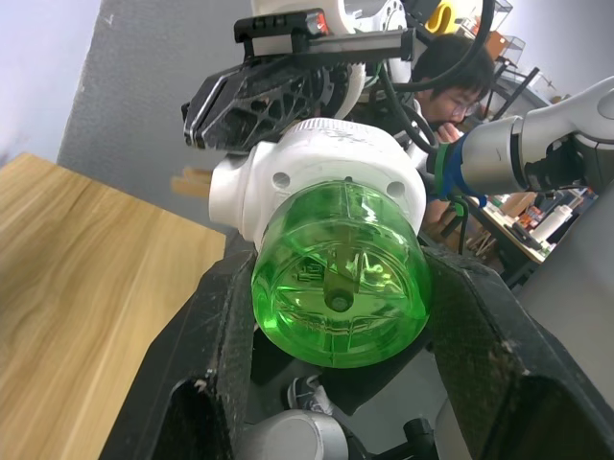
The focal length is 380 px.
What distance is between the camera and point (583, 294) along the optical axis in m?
0.250

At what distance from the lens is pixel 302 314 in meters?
0.094

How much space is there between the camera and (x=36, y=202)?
436mm

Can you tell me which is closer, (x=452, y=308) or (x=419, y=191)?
(x=452, y=308)

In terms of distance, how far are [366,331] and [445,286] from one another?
23mm

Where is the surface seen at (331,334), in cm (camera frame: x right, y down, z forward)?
(0.7, 2.7, 9.5)

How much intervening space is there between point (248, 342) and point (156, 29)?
2.164ft

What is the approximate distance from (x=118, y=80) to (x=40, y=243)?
359 millimetres

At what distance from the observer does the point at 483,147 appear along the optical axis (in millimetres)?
319

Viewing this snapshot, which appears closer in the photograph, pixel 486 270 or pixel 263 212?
pixel 486 270

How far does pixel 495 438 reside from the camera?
0.205 feet

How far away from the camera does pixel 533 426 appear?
59 millimetres

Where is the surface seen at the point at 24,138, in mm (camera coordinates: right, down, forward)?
(-379, -121, 511)

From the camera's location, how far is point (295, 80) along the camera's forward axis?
0.149m

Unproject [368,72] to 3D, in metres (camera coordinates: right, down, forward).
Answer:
(0.035, -0.085, 0.207)

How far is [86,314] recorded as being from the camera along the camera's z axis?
0.360 metres

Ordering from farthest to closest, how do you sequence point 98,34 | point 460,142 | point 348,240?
point 98,34, point 460,142, point 348,240

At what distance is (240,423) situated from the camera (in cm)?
6.6

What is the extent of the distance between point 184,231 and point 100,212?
11.1cm

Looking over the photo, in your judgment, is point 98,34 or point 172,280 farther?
point 98,34

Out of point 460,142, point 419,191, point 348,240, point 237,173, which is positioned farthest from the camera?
point 460,142

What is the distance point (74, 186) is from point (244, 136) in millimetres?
452
